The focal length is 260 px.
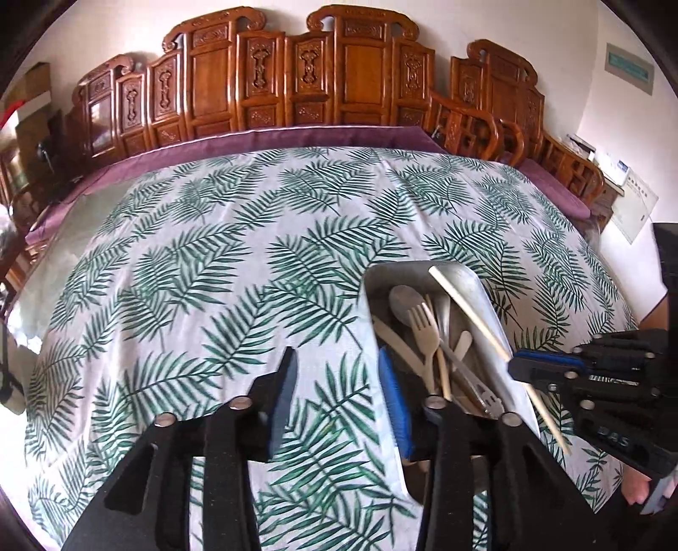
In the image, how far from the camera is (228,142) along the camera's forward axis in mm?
863

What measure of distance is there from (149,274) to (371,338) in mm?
300

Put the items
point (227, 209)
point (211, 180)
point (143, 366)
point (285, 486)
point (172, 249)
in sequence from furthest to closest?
point (211, 180), point (227, 209), point (172, 249), point (143, 366), point (285, 486)

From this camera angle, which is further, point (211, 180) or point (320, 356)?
point (211, 180)

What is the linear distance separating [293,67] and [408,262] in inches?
45.45

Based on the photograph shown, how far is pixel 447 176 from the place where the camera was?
19.63 inches

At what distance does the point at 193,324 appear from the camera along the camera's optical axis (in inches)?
9.72

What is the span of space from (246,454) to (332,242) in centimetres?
29.1

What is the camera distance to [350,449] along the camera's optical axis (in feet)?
0.60

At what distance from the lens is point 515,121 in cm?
100.9

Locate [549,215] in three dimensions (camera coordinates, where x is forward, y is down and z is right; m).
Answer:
(0.469, -0.182, 0.521)

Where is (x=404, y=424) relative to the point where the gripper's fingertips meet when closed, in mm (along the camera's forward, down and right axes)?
(-56, 9, 22)

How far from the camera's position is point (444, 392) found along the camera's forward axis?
18.4 centimetres

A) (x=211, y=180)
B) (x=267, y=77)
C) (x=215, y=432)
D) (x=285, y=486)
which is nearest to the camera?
(x=215, y=432)

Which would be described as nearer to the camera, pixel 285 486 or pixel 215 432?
pixel 215 432

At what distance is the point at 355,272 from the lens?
0.30 metres

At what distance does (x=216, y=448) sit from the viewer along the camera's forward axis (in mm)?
60

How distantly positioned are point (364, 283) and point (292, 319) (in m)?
0.08

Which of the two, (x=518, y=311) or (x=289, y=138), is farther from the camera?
(x=289, y=138)

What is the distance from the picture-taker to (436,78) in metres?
0.92

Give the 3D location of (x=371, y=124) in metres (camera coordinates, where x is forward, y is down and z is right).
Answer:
(1.048, -0.771, 0.153)

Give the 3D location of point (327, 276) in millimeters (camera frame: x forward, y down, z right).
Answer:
(298, -14, -13)

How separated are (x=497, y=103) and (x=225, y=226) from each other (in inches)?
59.59

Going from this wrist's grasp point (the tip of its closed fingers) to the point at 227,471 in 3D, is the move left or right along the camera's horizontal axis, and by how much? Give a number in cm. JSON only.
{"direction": "left", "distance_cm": 3.0}

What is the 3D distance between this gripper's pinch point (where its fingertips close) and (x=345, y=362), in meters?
0.11

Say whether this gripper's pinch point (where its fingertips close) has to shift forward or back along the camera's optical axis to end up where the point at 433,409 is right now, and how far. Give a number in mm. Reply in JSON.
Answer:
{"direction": "back", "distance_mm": 56}

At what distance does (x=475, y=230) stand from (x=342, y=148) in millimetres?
357
